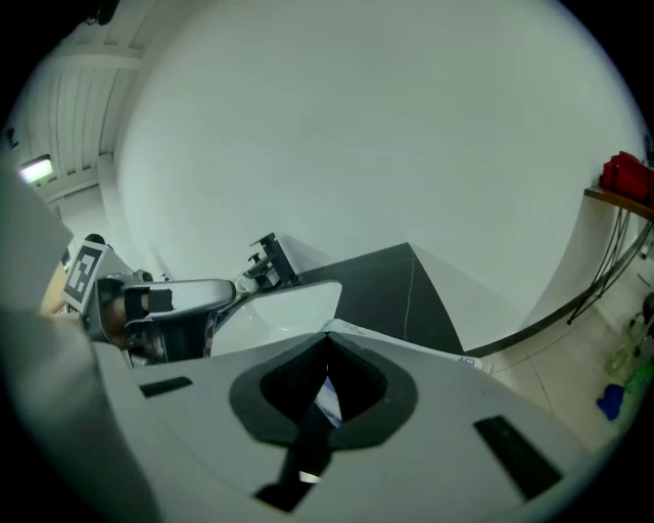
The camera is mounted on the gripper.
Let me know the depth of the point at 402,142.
About 31.8 cm.
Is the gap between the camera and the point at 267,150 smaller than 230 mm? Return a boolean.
False
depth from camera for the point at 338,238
Maybe 47.5 cm.
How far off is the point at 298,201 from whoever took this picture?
Estimated at 45.5 cm.
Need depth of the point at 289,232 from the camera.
Close to 50.5 cm.
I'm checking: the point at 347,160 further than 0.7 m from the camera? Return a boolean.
False
